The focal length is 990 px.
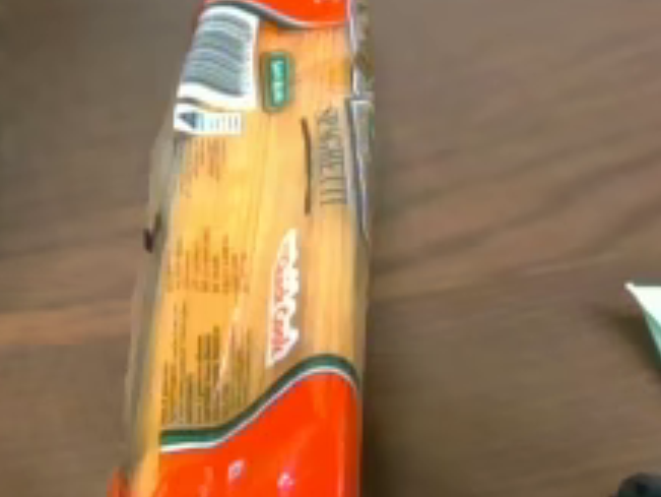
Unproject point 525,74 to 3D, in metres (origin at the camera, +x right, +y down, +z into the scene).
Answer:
(0.074, -0.070, 0.423)

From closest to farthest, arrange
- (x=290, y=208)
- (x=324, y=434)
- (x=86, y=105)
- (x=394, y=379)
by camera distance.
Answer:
(x=324, y=434)
(x=290, y=208)
(x=394, y=379)
(x=86, y=105)

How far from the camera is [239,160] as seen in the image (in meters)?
0.307

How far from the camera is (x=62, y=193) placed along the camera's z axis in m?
0.365

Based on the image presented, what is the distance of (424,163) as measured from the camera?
37.8 cm

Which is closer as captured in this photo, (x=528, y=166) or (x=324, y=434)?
(x=324, y=434)

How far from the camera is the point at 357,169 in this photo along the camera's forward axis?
0.296m

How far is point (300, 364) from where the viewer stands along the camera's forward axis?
22.4 centimetres

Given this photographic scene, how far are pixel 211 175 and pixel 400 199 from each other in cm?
8.6

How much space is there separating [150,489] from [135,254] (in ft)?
0.448

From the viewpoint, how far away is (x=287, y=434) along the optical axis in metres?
0.211

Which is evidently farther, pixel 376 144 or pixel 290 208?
pixel 376 144

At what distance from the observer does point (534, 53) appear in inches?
17.08

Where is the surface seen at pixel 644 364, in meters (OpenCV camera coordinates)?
(0.085, 0.032, 0.310)

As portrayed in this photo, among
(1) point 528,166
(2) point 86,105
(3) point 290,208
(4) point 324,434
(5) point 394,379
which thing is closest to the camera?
(4) point 324,434

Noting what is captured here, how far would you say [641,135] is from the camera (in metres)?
0.391

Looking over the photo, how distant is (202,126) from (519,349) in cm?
11.6

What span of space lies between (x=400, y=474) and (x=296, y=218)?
0.073 m

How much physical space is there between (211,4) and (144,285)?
128 mm

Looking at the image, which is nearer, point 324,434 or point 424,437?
point 324,434

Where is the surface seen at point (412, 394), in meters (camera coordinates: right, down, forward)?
(0.021, 0.042, 0.299)

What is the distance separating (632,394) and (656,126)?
0.130 metres

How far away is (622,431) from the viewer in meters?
0.293
